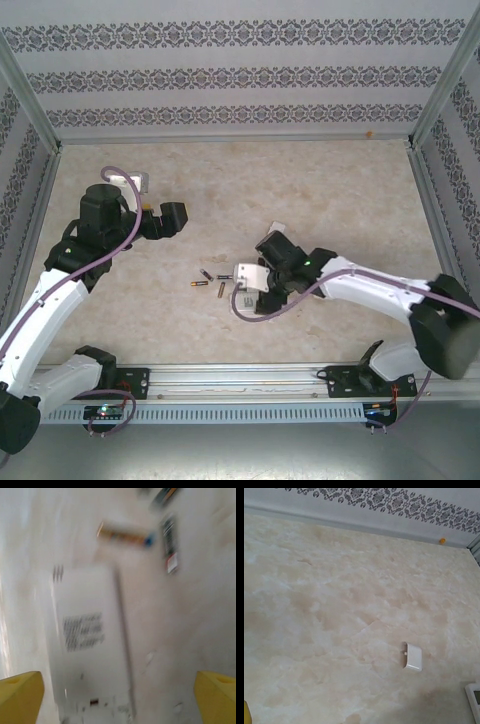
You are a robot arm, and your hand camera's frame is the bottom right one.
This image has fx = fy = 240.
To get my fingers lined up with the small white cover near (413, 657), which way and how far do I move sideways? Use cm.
About 8.8 cm to the right, I think.
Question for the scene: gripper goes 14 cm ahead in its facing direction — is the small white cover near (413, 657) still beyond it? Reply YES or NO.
YES.
